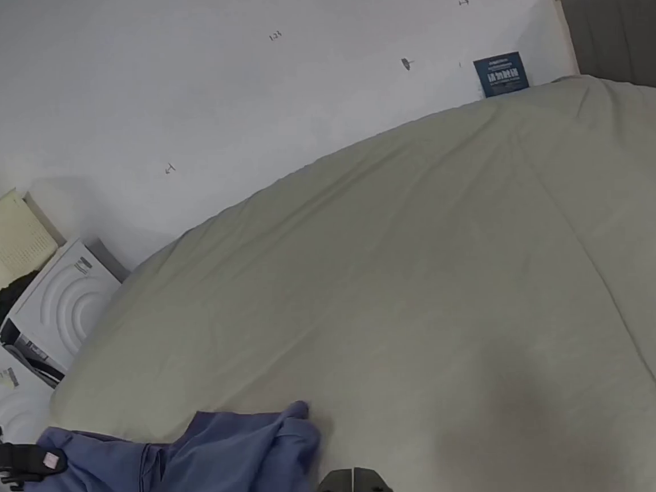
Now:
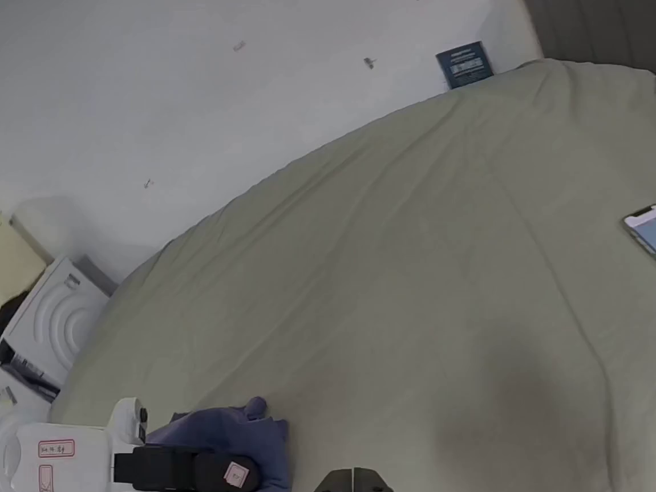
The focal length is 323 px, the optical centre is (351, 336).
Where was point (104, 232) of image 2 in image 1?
[120, 217]
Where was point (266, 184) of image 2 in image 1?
[293, 179]
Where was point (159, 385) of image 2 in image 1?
[174, 378]
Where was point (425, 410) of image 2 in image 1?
[487, 426]
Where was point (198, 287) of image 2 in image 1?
[220, 278]
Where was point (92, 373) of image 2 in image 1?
[100, 359]
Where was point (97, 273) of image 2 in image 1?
[109, 258]
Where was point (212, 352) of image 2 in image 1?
[238, 348]
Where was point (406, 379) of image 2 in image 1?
[465, 392]
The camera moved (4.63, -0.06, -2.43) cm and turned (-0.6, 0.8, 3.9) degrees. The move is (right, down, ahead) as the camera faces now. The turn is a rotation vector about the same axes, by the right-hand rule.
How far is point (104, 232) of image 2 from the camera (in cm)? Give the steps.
Match in image 1: (120, 217)
Lens distortion: too large to triangulate
Depth: about 123.6 cm
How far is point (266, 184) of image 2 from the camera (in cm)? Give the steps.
Match in image 1: (293, 179)
Lens distortion: too large to triangulate
Depth: about 94.9 cm
